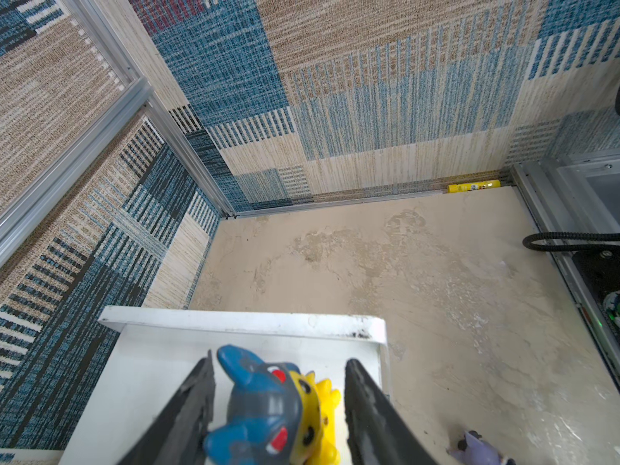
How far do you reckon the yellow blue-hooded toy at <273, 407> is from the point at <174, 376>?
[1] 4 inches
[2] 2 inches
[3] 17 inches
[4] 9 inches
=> 1
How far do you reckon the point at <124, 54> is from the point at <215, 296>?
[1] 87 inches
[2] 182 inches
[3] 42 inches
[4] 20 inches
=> 4
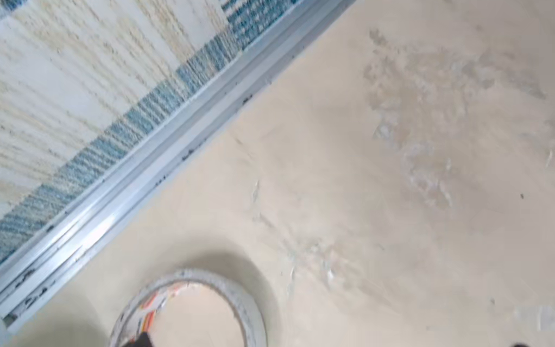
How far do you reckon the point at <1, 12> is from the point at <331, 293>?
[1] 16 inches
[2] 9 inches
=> 2
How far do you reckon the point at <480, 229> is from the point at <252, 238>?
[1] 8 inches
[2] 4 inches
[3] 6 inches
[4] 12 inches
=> 3
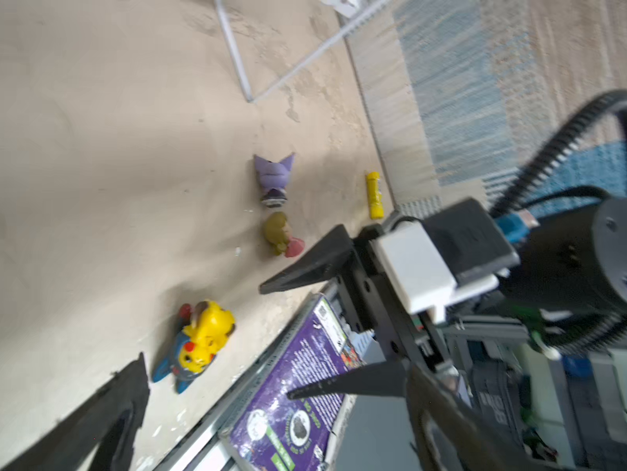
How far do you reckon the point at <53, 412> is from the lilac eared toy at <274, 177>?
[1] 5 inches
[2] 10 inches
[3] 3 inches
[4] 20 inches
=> 2
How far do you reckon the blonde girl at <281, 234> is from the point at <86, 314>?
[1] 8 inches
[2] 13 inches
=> 1
